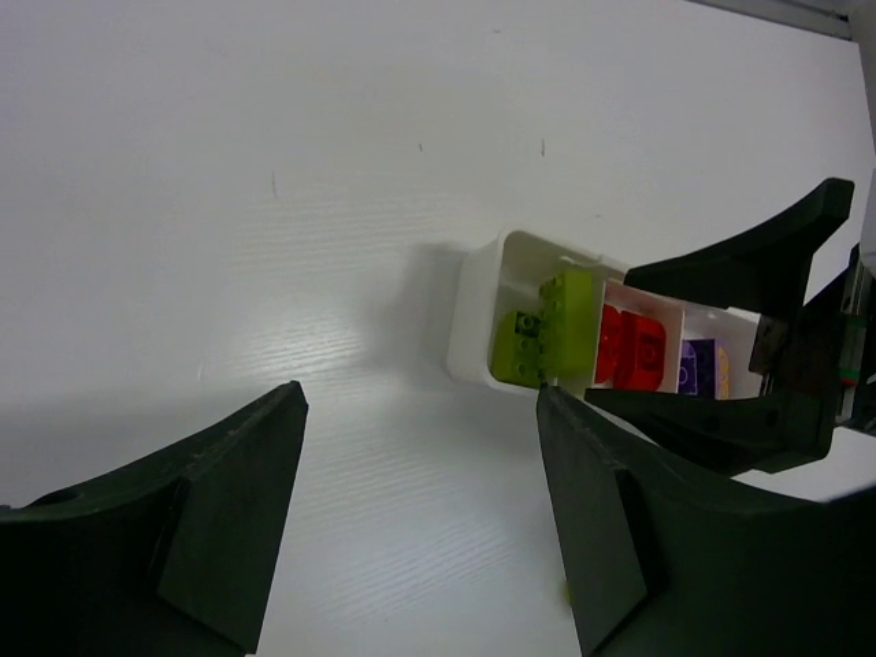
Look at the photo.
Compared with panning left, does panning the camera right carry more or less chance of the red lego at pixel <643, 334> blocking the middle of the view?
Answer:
more
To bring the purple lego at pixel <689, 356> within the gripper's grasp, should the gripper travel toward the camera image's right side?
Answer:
yes
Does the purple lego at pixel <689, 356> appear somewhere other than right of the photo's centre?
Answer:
no
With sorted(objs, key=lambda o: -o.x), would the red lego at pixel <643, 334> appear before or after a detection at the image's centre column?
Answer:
before
